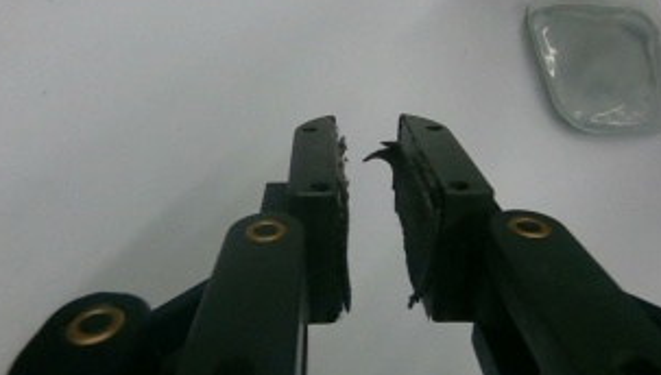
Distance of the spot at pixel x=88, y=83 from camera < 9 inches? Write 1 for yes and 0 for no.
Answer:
1
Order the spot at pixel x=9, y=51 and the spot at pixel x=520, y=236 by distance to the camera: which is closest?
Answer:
The spot at pixel x=520, y=236.
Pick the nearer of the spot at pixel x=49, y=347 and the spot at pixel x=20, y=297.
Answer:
The spot at pixel x=49, y=347.
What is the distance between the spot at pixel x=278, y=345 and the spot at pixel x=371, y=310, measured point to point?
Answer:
4.6 inches.
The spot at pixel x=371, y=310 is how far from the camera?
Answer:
6.6 inches.
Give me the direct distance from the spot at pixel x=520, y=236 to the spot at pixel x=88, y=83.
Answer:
6.3 inches.
